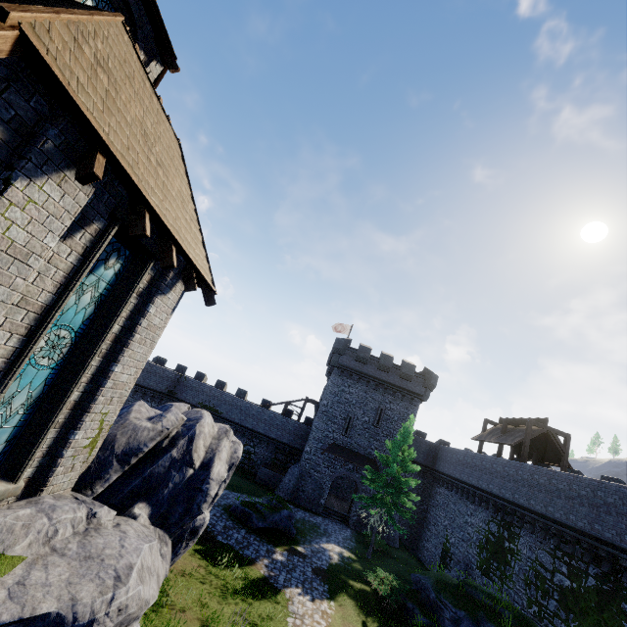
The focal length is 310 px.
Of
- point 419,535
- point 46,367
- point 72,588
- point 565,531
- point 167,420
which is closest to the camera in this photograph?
point 72,588

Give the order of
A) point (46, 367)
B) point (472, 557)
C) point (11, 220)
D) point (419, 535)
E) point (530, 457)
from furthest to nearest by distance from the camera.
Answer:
point (419, 535)
point (530, 457)
point (472, 557)
point (46, 367)
point (11, 220)

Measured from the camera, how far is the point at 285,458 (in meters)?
35.1

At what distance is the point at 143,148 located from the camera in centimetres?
598

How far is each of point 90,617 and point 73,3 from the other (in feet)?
34.8

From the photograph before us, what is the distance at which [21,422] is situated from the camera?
5.57 metres

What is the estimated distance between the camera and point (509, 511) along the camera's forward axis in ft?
68.5

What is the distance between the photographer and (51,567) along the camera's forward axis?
16.4 feet

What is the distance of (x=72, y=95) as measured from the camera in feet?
12.3

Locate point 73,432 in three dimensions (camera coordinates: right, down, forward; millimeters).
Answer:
(-4925, 2447, 6445)

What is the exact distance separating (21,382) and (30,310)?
1441mm

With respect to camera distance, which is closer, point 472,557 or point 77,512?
point 77,512

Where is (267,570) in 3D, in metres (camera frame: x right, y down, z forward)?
(-2.32, 13.11, 15.98)

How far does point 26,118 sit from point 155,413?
8587 millimetres

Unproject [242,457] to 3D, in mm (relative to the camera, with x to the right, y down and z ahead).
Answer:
(-7944, 16052, 35062)

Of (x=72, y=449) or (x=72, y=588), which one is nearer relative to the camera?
(x=72, y=588)

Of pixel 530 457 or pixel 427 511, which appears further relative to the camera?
pixel 427 511

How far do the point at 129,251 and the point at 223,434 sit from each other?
283 inches

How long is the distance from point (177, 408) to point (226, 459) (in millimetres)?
2882

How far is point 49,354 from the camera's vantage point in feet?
18.4

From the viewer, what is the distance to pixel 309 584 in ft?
53.0

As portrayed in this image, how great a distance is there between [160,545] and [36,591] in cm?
366

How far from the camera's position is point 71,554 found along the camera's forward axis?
537 cm
